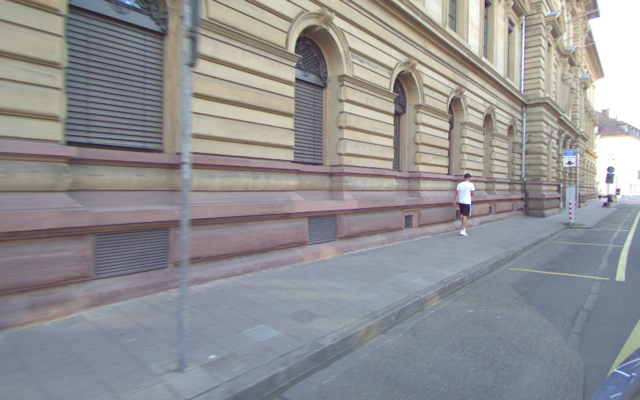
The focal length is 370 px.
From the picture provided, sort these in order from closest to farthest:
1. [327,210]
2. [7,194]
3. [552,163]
[7,194]
[327,210]
[552,163]

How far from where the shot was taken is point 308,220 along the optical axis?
6.59 metres

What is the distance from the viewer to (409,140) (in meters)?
10.4

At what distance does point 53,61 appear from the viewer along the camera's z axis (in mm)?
3898

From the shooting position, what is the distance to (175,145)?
17.4 feet

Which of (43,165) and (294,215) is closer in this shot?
(43,165)

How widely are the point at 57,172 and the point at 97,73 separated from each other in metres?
1.43

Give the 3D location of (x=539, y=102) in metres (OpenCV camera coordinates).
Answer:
(11.03, -4.71, 18.18)

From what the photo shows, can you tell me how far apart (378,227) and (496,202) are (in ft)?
29.6

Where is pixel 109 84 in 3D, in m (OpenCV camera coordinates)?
(-2.67, -1.41, 4.72)

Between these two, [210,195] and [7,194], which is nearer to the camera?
[7,194]

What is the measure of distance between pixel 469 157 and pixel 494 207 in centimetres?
324

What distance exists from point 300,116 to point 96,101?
11.8 feet

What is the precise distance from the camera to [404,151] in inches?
409

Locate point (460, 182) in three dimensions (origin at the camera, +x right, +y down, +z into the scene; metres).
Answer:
(4.18, -0.52, 10.91)

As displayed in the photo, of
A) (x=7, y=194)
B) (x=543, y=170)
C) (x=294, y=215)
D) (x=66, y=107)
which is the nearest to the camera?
(x=7, y=194)

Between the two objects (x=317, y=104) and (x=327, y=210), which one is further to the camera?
(x=317, y=104)

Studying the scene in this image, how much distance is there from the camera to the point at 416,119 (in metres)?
10.2

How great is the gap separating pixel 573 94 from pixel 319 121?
84.3 feet

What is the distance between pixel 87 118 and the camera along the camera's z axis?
4565mm

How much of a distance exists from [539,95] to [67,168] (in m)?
20.0

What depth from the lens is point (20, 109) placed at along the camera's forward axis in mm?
3683

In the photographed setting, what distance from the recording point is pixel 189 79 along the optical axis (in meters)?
2.79
